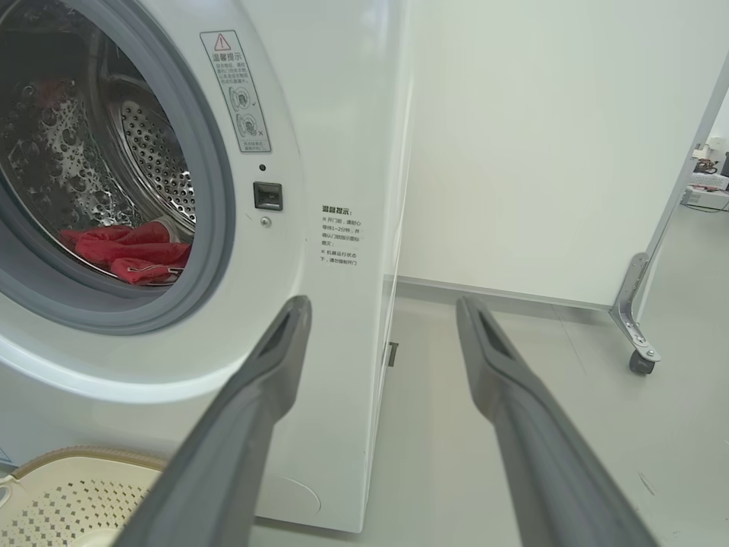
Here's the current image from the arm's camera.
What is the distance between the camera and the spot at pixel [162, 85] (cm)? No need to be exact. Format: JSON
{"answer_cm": 28}
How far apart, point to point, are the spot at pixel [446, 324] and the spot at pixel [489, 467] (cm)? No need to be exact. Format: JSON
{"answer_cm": 44}
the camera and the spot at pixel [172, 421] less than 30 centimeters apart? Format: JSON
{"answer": false}
